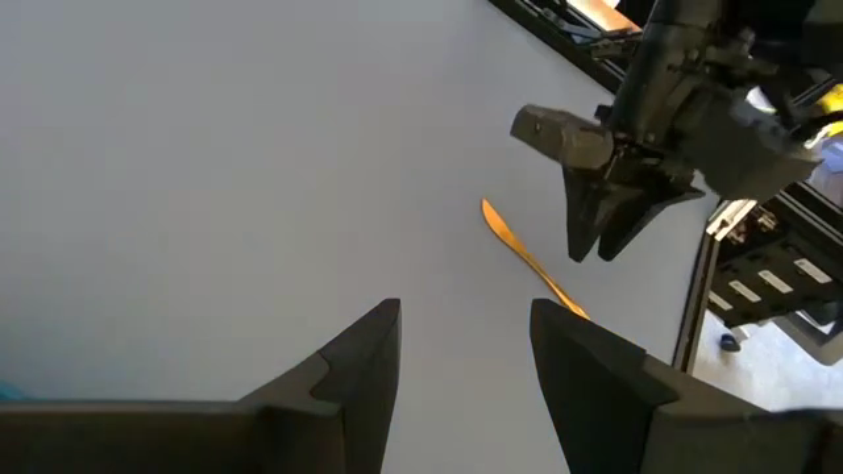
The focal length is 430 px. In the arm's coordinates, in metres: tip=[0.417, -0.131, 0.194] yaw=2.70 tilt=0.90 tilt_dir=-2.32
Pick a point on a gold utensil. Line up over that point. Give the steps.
Gold utensil: at (495, 221)
Going straight down, the gripper lands at: (331, 409)
Offset right in the image ≈ 0.124 m
Offset up in the image ≈ 0.158 m
Image right, in the arm's axes = (cos(yaw), sin(yaw)) = (cos(2.70), sin(2.70)) = (-0.904, 0.427)
Image up, in the arm's axes = (-sin(yaw), cos(yaw)) = (-0.427, -0.904)
Move = offset right × image right + offset up × image up = 0.124 × (-0.904, 0.427) + 0.158 × (-0.427, -0.904) = (-0.180, -0.090) m
Goal = tip + move = (0.417, -0.131) + (-0.180, -0.090) = (0.237, -0.221) m
Length of the move = √((-0.180)² + (-0.090)²) = 0.201 m
Lined up to begin with (within 0.02 m)? 0.201 ≥ 0.02, so no
